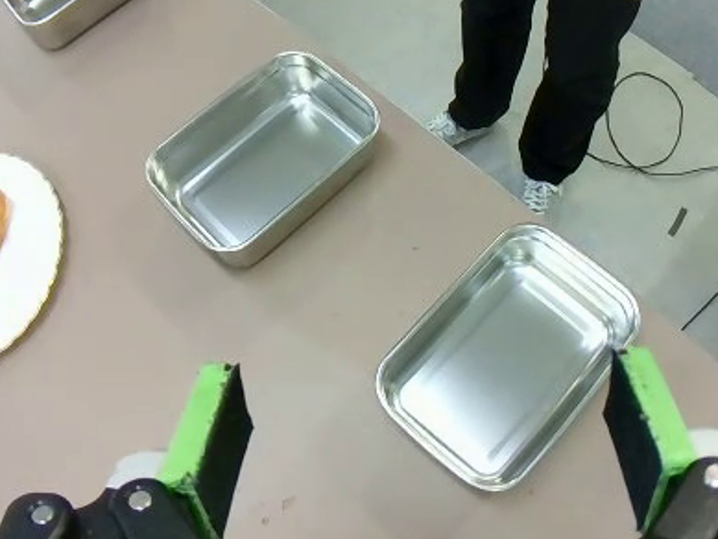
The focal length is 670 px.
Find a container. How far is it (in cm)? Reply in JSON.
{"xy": [504, 360], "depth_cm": 48.5}
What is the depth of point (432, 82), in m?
1.73
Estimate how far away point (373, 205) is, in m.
0.58
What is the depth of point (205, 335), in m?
0.52
